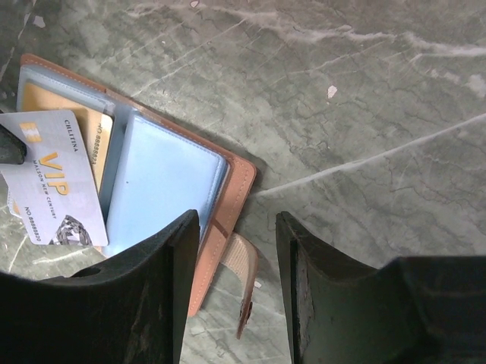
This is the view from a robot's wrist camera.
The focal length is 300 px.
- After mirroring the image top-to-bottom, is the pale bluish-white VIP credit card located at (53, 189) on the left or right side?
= left
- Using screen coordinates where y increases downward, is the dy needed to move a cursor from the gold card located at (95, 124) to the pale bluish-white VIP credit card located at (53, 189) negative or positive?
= positive
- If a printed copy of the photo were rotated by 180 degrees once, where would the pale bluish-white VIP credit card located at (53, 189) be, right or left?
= right
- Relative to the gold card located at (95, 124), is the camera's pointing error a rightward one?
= yes
